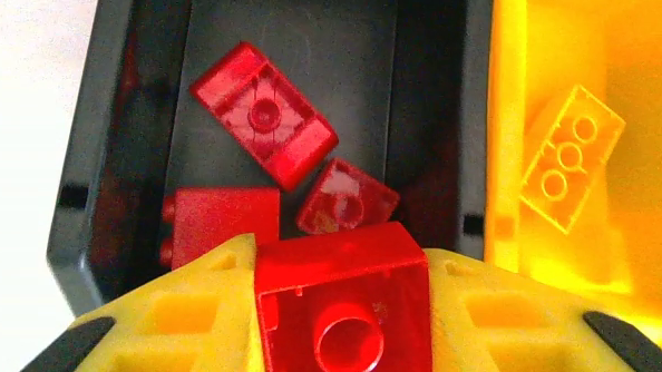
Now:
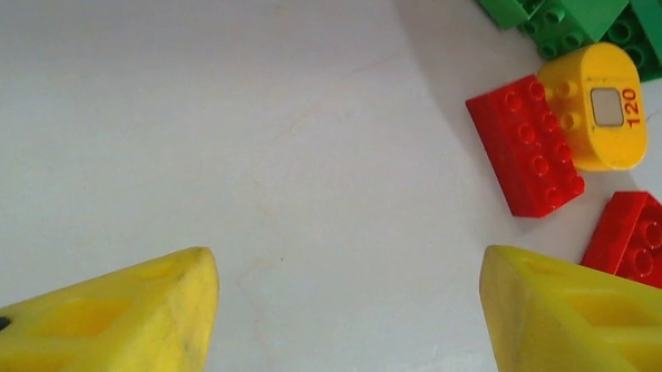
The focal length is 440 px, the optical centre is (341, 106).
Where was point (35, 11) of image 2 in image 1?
out of view
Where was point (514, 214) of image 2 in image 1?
out of view
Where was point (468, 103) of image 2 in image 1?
out of view
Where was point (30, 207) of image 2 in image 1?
out of view
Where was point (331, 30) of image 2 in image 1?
out of view
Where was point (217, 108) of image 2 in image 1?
out of view
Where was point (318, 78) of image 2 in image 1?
out of view
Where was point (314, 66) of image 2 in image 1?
out of view
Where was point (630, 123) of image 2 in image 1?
out of view
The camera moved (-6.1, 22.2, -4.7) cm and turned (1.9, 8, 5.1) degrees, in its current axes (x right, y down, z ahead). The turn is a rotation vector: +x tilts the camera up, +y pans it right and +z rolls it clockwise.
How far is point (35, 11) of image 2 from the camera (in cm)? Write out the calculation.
In image 1: out of view, so can't triangulate
Estimated depth ~ 16.9 cm
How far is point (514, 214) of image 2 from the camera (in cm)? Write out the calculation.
In image 1: out of view, so can't triangulate
Estimated depth ~ 21.8 cm
